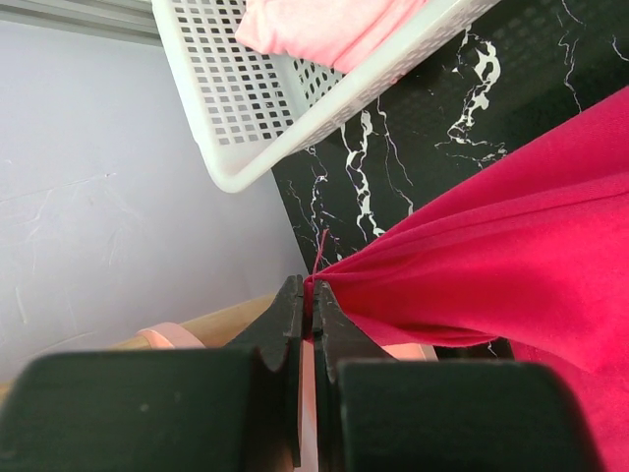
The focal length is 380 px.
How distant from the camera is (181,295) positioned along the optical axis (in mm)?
375

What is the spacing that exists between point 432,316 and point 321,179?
233 mm

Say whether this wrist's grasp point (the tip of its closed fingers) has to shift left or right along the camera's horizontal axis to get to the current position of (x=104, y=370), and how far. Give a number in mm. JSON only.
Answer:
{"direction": "left", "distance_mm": 16}

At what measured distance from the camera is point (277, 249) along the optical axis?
0.444 meters

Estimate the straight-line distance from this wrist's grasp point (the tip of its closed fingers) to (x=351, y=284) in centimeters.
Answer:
1.7

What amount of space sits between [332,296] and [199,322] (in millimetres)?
189

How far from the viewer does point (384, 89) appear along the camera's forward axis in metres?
0.297

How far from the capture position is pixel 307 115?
232 millimetres

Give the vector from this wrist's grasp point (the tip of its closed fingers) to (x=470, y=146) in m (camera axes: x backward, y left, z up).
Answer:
(-0.119, -0.111, 0.085)

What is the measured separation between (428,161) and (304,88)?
149mm

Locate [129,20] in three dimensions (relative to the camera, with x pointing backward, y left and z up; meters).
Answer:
(-0.408, 0.201, 0.236)

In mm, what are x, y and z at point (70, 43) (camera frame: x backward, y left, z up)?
(-377, 245, 195)

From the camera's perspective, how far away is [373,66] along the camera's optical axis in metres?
0.194

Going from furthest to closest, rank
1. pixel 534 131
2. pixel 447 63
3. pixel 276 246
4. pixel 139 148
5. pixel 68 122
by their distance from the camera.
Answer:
1. pixel 276 246
2. pixel 139 148
3. pixel 68 122
4. pixel 447 63
5. pixel 534 131

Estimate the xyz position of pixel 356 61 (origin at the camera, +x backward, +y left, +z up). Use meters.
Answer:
(-0.297, -0.031, 0.139)

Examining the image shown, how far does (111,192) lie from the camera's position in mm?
362

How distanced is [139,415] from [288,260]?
40.8 centimetres

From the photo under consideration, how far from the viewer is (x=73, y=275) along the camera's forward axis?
32.3 centimetres

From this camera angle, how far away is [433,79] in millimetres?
279

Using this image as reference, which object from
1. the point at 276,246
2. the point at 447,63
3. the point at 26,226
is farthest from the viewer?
the point at 276,246

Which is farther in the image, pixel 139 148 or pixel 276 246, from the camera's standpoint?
pixel 276 246

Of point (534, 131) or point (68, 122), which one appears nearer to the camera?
point (534, 131)

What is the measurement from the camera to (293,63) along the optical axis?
37.0 cm

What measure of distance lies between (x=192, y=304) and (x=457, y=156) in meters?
0.278

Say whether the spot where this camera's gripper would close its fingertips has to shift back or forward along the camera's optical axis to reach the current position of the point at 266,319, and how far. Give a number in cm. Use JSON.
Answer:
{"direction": "back", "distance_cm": 4.9}

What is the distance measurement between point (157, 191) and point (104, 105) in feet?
0.326

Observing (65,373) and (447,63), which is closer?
(65,373)
